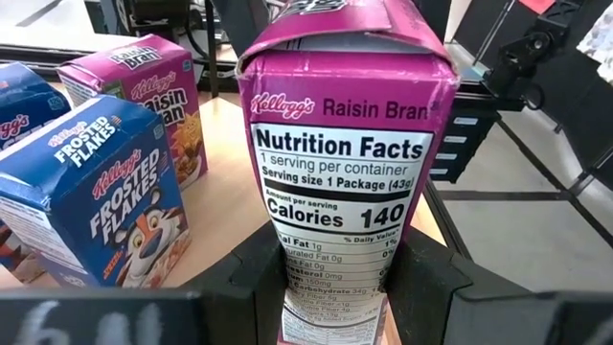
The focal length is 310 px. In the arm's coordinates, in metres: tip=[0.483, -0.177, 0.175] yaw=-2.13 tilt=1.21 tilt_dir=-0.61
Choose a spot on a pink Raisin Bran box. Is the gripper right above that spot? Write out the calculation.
Pink Raisin Bran box: at (340, 144)
Spot straight below the gripper: (337, 229)
Gap right in the image ≈ -0.009 m
Gap up in the image ≈ -0.017 m (measured in the arm's xy plane; from this camera angle, the point appears above the landing spot)
Image right, in the arm's axes = (cos(yaw), sin(yaw)) = (cos(-2.13), sin(-2.13)) = (-0.531, -0.848)
Image up, in the arm's axes = (-sin(yaw), cos(yaw)) = (0.848, -0.531)
Move = gap right × image right + gap up × image up = -0.009 × (-0.531, -0.848) + (-0.017) × (0.848, -0.531) = (-0.010, 0.017) m
Target = tip + move = (0.483, -0.177) + (-0.010, 0.017) = (0.473, -0.160) m
Distance to move = √((-0.010)² + 0.017²) = 0.01972 m
Lined up (within 0.02 m)? 0.01972 < 0.02, so yes
